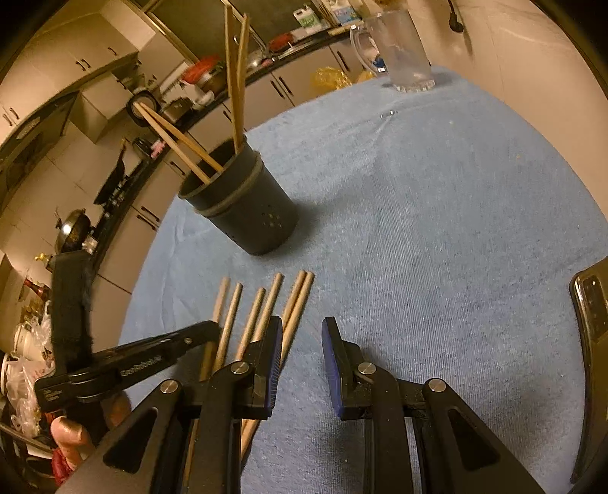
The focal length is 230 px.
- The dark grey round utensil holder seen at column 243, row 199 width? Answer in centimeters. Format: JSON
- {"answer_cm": 7}
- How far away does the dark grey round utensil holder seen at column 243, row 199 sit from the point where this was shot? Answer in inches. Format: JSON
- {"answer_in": 7}
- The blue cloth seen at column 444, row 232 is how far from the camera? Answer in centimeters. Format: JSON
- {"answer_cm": 15}
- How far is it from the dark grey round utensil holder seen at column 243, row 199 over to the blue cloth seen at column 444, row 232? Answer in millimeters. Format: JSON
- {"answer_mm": 162}
